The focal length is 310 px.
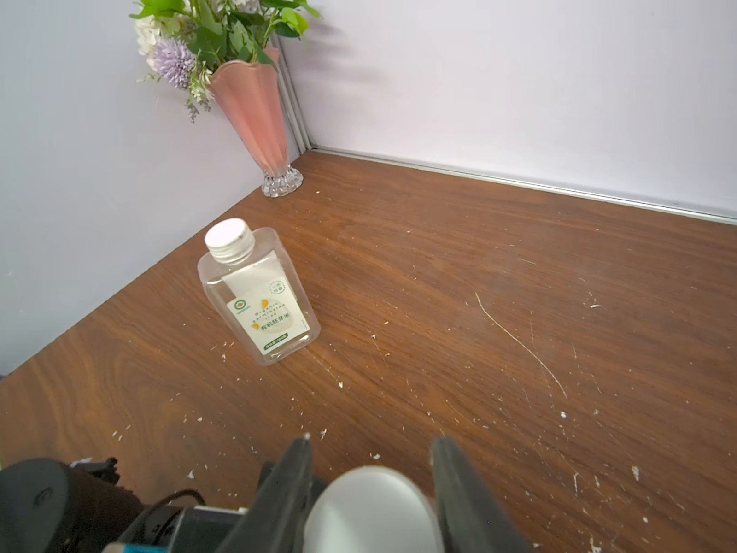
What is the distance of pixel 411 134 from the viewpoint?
2.064ft

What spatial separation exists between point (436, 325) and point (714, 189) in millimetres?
399

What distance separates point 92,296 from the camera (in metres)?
0.529

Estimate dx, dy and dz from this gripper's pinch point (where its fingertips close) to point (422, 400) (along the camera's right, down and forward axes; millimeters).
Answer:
(57, 65, 219)

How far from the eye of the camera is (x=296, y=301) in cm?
33.5

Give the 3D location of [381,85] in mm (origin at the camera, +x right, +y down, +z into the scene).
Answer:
(25, -347, 605)

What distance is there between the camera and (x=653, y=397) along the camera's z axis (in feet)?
0.931

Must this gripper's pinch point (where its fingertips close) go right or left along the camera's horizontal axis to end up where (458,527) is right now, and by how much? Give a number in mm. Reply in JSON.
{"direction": "right", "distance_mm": 18}

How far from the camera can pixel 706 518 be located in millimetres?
225

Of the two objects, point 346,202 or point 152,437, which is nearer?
point 152,437

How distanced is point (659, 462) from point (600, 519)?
0.069 m

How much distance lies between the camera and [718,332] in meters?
0.316

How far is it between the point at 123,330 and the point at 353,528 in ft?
1.775

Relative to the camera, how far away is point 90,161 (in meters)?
0.478

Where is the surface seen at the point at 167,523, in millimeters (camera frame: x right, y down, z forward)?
(-103, 118, 155)

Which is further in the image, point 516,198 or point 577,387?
point 516,198

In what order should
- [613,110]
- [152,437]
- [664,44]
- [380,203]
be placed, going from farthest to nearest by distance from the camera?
[380,203]
[613,110]
[664,44]
[152,437]

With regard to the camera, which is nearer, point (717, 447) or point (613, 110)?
point (717, 447)

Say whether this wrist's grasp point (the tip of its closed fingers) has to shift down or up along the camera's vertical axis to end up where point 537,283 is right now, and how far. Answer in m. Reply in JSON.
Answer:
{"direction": "up", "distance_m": 0.043}

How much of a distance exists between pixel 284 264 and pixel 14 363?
1.726 ft

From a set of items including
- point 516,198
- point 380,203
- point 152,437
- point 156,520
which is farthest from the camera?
point 380,203

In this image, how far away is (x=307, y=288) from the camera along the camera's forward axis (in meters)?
0.445

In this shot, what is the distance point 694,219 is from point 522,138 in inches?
9.75

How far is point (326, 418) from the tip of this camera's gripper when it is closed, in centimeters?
24.1

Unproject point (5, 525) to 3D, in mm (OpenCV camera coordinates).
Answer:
(-153, 97, 125)

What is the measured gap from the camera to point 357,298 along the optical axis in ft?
1.375

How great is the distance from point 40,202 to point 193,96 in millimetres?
273
